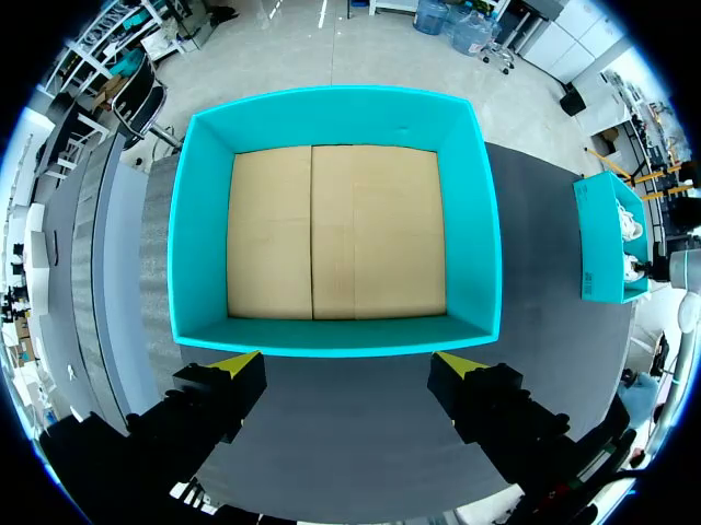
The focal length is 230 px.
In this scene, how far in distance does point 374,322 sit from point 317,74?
1110mm

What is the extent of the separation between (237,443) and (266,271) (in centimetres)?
38.6

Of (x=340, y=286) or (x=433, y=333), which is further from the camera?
(x=340, y=286)

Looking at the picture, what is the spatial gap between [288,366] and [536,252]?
510 mm

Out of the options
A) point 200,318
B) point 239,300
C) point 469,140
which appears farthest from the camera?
point 239,300

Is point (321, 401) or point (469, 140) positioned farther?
point (321, 401)

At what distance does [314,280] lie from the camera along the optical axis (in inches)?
13.50

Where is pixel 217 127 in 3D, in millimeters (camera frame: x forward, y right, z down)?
(250, -190, -204)

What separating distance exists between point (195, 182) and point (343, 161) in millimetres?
227

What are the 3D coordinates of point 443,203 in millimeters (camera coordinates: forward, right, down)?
(345, 153, -105)

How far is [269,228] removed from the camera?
0.342 m

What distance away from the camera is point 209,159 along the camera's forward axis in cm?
26.9

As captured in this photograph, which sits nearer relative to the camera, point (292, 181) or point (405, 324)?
point (405, 324)

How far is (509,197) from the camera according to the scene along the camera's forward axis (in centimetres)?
35.0

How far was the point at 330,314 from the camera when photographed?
1.123ft

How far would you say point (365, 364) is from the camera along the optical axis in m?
0.346

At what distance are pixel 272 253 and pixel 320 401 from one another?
0.855 ft

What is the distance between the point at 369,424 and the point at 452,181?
16.90 inches

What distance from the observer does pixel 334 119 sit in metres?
0.276

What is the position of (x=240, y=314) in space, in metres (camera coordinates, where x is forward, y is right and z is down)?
(0.341, -0.175, 0.075)

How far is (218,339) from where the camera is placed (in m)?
0.219

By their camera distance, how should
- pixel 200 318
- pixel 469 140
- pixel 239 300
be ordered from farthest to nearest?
pixel 239 300 → pixel 200 318 → pixel 469 140

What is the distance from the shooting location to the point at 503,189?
35.0 cm
